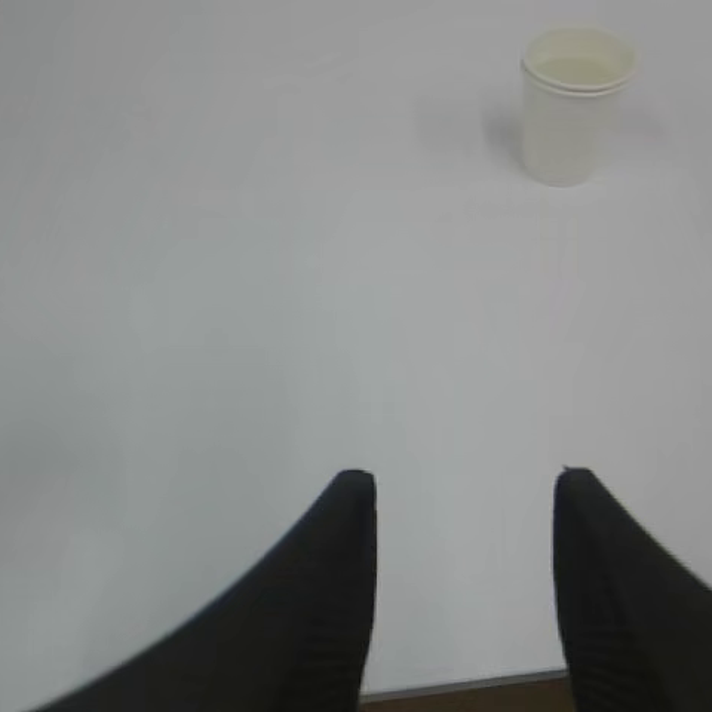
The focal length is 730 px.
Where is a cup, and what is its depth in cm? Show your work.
Location: (577, 67)
Edge pixels: (524, 87), (609, 121)
Size in pixels = √((609 − 524)² + (121 − 87)²) = 92 px
Actual size ≈ 5.9 cm
Distance from the camera = focal length × actual size ÷ size in pixels = 730 × 5.9 ÷ 92 = 46.8 cm
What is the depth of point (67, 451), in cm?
37.0
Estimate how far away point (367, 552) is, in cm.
10.8
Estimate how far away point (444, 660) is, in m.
0.317
